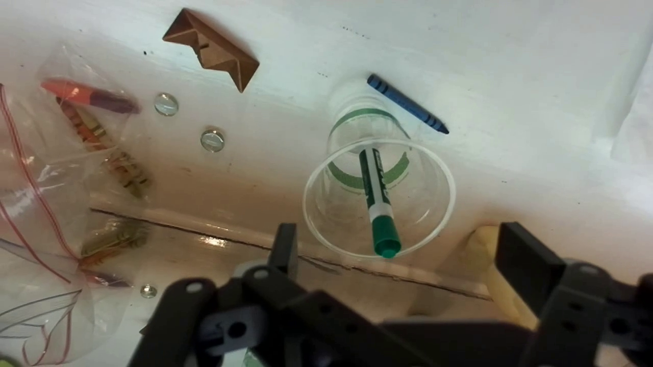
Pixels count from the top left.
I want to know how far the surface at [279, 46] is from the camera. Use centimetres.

28.0

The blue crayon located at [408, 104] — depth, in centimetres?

30.2

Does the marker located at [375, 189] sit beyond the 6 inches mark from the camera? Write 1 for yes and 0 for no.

1

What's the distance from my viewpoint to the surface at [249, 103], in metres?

0.307

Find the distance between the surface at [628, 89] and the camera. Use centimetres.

30.1

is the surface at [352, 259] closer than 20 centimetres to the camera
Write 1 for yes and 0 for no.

0

